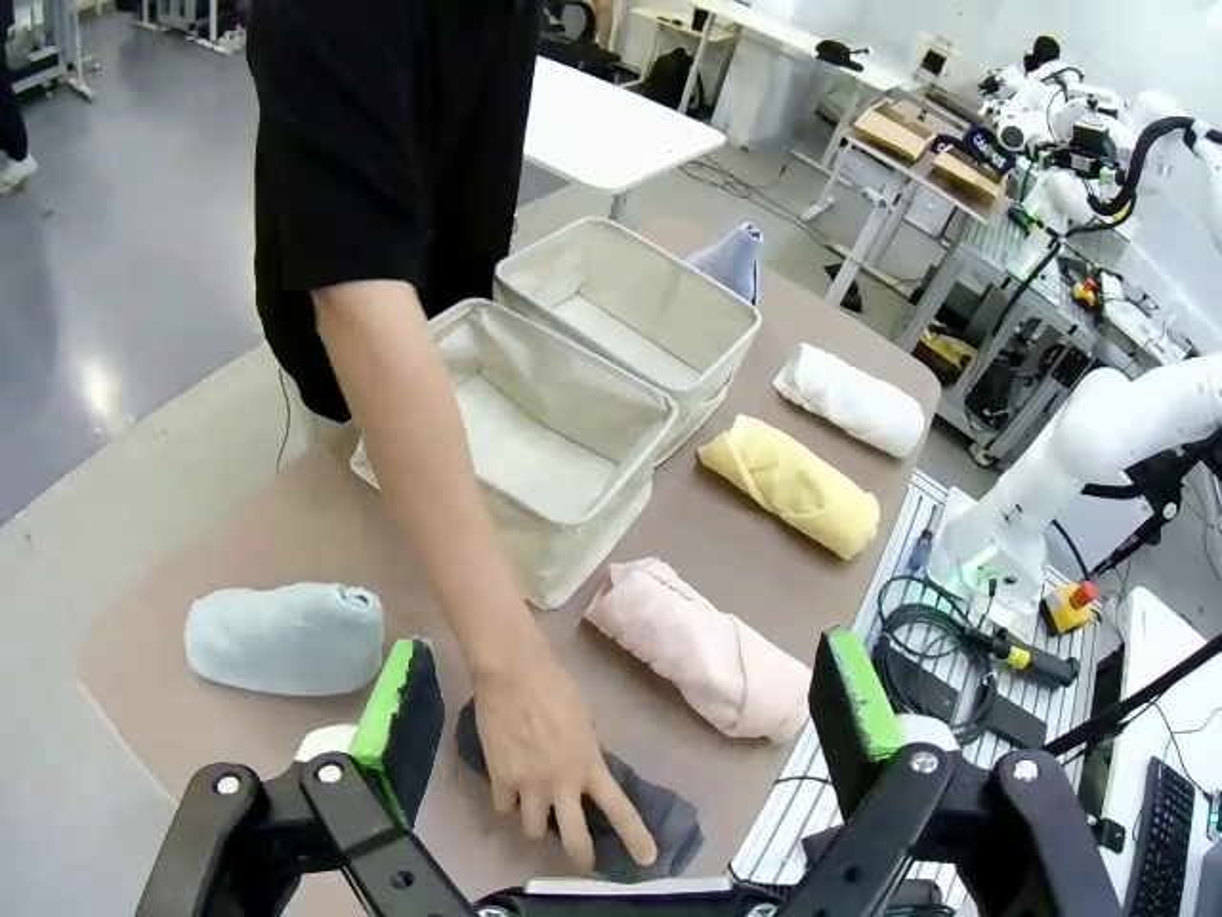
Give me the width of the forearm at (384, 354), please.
2.6 inches
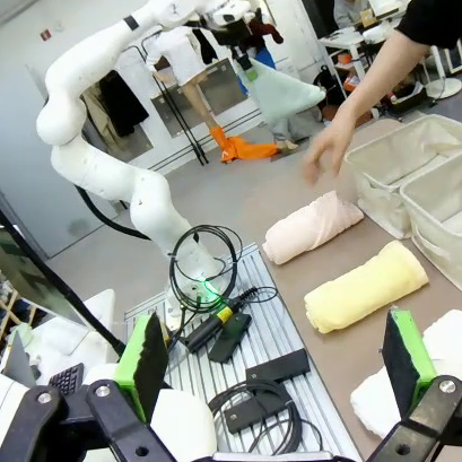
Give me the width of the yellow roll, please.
3.3 inches
